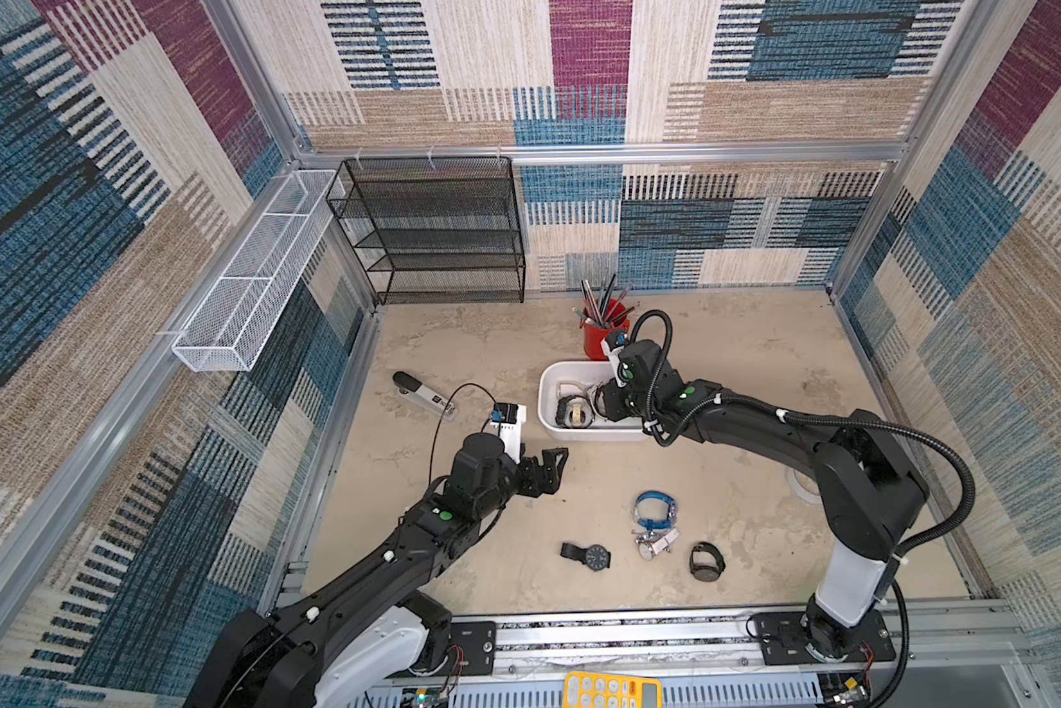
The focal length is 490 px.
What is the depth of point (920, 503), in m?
0.506
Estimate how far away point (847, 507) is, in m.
0.486
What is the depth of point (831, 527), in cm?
52.4
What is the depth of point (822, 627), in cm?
65.9
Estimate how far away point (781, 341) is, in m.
1.135
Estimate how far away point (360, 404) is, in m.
1.040
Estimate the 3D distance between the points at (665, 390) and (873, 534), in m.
0.310
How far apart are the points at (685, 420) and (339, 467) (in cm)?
70.3
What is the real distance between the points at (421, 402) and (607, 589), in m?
0.511
